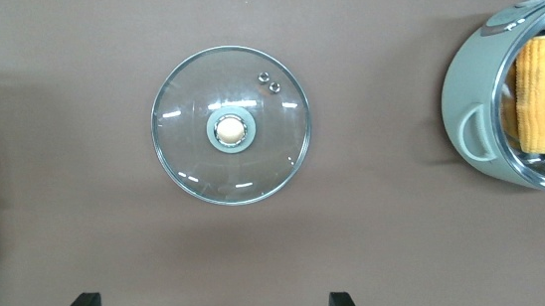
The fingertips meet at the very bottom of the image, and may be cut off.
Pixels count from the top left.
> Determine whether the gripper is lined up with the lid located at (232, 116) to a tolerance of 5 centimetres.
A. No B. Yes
A. No
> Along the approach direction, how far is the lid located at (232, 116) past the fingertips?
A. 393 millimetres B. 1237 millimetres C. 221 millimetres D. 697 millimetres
A. 393 millimetres
